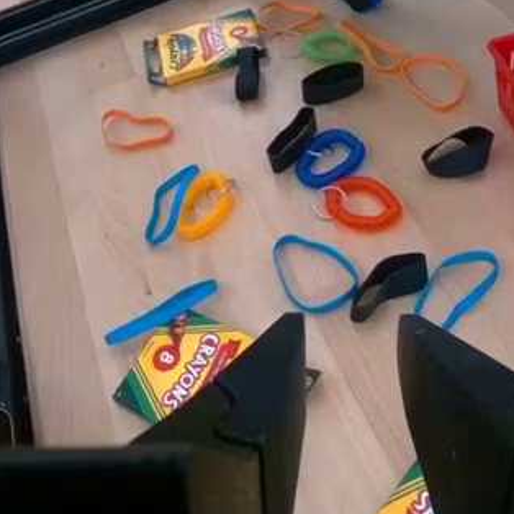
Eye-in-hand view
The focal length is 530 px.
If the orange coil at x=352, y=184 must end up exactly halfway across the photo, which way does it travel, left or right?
left
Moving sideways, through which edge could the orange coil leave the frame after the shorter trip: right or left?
right
